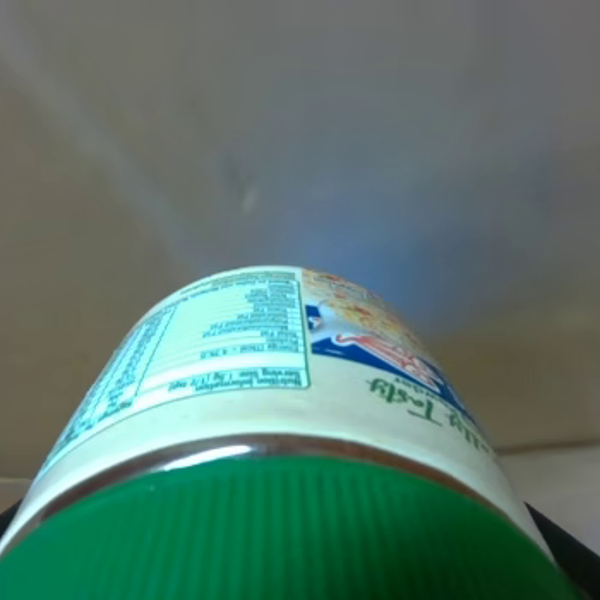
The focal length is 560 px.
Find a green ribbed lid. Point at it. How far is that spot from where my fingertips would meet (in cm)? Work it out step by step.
Where the fingertips would meet: at (282, 510), depth ≈ 9.5 cm
Green ribbed lid: at (312, 537), depth ≈ 4.8 cm
Ahead = object depth - fingertip depth = 4.8 - 9.5 = -4.7 cm
Right of the fingertips ≈ 0.3 cm
Down from the fingertips ≈ -1.5 cm
Distance = √(ahead² + right² + down²) = √((-4.7)² + 0.3² + (-1.5)²) = 4.9 cm
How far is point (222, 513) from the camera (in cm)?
5.0
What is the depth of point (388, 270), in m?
0.237
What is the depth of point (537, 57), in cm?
16.4
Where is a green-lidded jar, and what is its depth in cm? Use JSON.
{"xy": [271, 480], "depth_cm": 5.2}
